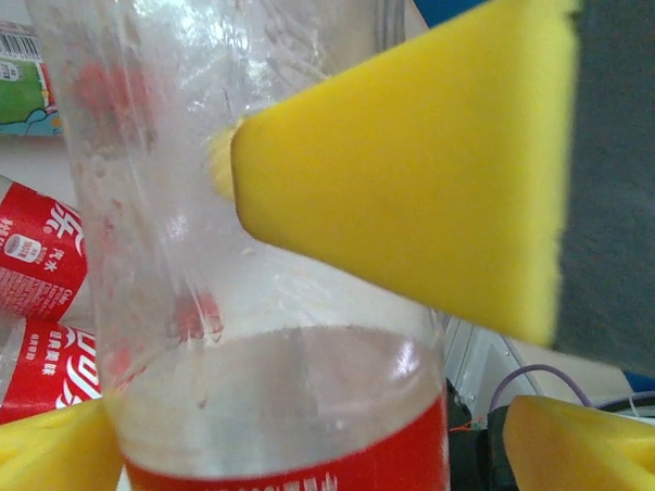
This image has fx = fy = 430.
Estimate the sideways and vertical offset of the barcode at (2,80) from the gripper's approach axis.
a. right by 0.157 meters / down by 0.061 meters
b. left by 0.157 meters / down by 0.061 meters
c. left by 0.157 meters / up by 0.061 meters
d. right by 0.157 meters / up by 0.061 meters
c
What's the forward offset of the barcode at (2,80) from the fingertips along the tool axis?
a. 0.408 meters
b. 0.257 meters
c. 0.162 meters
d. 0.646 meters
c
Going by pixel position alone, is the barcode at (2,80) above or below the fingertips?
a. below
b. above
b
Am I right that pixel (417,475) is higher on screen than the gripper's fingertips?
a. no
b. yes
a
